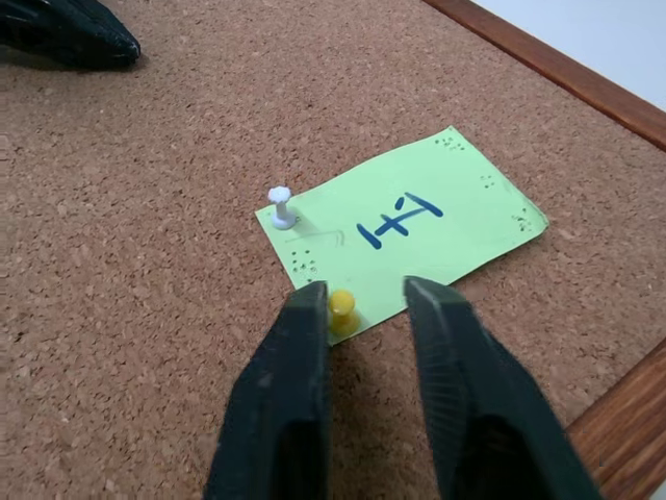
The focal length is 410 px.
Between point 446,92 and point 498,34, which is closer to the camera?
point 446,92

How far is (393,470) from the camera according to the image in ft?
0.293

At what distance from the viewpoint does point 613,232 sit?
12.7cm

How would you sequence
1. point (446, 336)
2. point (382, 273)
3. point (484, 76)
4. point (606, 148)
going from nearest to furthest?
1. point (446, 336)
2. point (382, 273)
3. point (606, 148)
4. point (484, 76)

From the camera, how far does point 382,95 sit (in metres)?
0.163

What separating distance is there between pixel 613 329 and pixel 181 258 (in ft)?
0.396

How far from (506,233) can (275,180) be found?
0.075 meters

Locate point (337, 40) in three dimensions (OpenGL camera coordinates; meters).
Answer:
(0.004, 0.096, -0.185)

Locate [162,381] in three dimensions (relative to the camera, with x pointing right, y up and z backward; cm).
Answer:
(-4.0, -3.2, -9.8)

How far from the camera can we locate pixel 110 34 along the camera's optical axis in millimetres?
161

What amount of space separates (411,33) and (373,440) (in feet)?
0.580

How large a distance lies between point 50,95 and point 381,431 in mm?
171

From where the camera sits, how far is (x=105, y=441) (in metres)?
0.091

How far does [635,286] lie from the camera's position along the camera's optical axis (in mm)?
117

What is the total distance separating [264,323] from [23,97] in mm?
138

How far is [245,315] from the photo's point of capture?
0.109 m

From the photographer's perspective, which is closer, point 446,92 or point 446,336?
point 446,336

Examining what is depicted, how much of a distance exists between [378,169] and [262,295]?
0.059m

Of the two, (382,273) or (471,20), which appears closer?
(382,273)

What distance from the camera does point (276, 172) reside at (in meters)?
0.138

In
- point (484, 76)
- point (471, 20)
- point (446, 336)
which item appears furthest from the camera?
point (471, 20)

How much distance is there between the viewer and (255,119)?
0.153 m

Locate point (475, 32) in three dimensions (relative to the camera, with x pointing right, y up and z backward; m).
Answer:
(0.070, 0.104, -0.193)
